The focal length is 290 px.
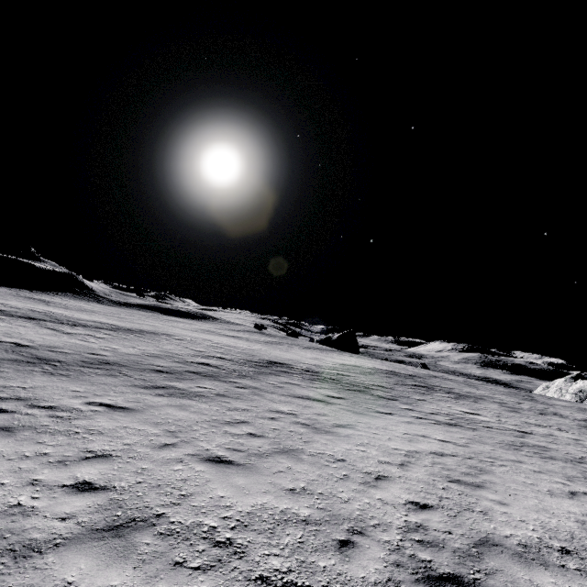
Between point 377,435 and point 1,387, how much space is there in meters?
11.4

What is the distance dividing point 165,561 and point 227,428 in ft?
15.5

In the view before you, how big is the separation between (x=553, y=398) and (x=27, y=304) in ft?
220

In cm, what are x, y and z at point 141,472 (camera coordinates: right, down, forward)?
(-265, 314, 513)

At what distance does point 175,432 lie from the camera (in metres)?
7.18

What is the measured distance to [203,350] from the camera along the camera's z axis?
2327 cm

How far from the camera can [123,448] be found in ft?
19.3

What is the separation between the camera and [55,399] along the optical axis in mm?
7980

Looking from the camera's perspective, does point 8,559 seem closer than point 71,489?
Yes

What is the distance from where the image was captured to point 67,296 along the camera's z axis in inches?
2229

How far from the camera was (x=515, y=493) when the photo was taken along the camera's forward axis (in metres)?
7.16

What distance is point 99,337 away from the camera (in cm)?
2022

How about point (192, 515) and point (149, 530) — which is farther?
point (192, 515)

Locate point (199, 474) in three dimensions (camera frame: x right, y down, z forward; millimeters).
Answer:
(-1732, 3337, 5406)

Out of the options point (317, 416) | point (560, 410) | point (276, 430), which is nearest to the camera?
point (276, 430)

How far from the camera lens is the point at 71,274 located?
69.2m

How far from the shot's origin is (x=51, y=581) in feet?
9.51

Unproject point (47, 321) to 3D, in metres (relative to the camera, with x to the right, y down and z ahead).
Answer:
(-19.08, 2.17, 22.73)

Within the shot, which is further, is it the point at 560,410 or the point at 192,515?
the point at 560,410

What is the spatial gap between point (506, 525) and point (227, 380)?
38.2 feet

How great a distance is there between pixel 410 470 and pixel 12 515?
7.70 m

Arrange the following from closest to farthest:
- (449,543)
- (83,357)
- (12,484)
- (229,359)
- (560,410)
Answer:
(12,484) → (449,543) → (83,357) → (229,359) → (560,410)

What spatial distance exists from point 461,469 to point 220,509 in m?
7.09
